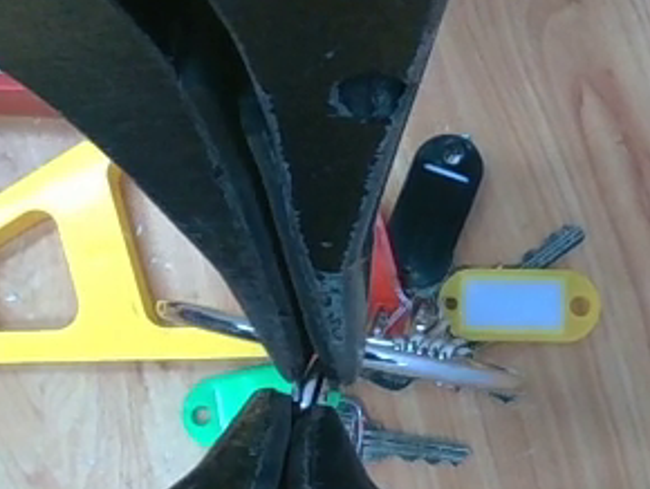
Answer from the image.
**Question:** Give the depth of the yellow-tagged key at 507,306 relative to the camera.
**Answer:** 0.289 meters.

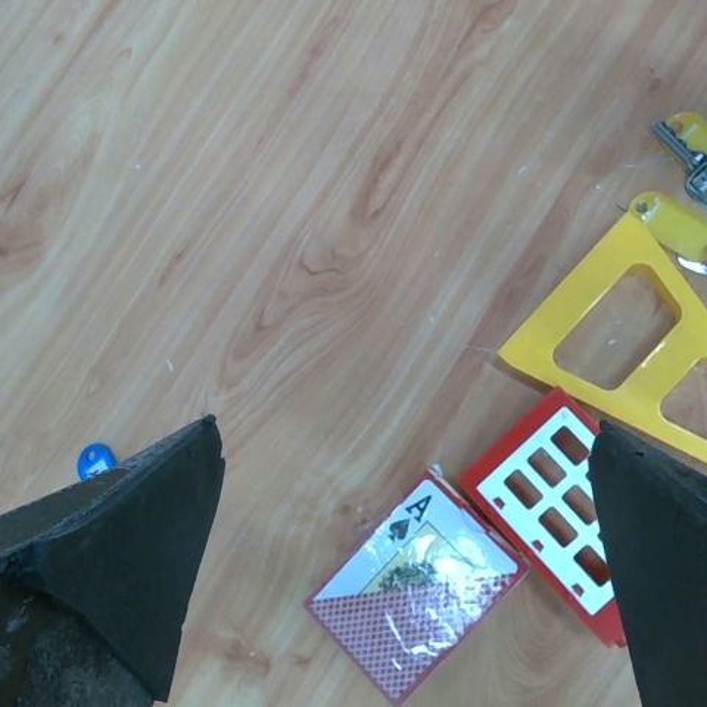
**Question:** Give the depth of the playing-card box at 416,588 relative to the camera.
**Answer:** 0.296 meters.

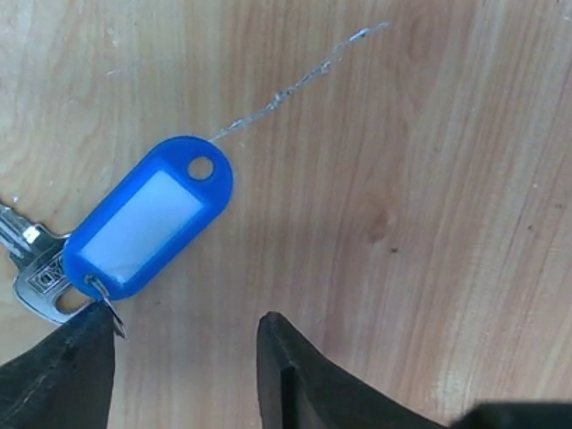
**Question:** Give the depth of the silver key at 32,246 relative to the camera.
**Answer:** 0.146 meters.

